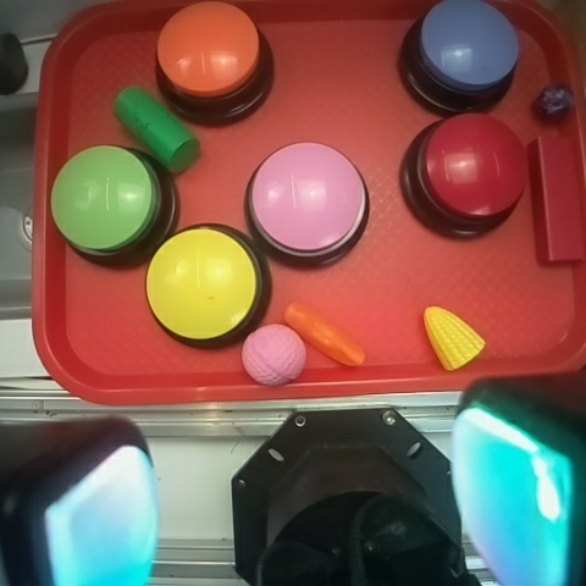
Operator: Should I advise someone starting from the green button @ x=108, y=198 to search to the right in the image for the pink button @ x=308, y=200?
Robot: yes
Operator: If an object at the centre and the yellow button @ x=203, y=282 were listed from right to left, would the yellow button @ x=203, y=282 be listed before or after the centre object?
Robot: after
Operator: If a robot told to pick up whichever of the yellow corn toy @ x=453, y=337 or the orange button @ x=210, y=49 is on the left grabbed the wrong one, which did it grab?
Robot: the yellow corn toy
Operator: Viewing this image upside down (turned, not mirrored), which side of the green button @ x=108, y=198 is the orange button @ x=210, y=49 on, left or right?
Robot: left
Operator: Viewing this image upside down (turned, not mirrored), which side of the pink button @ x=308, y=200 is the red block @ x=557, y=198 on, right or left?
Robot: left
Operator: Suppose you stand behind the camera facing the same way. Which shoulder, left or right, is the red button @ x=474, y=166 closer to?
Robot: right
